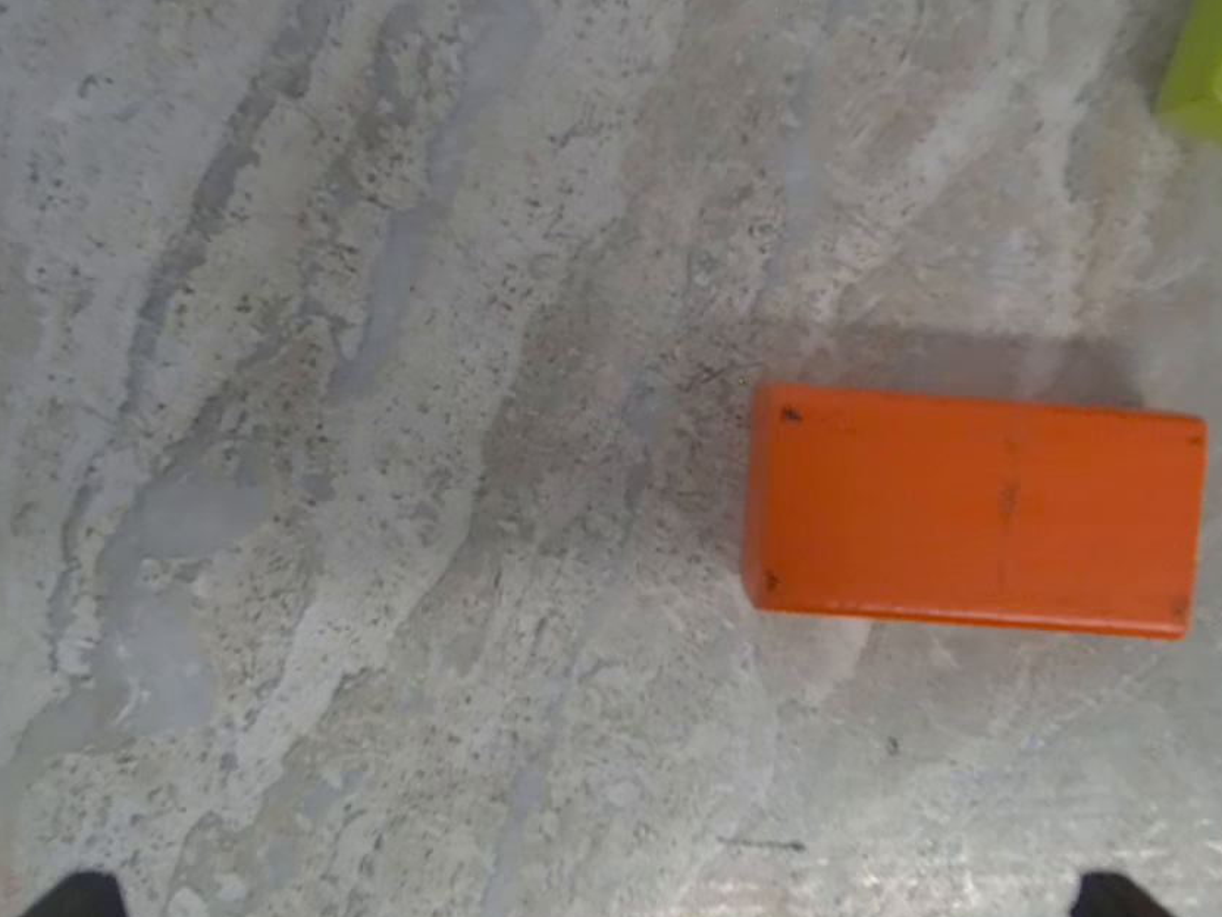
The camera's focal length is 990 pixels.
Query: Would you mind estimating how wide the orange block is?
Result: ~2.8cm.
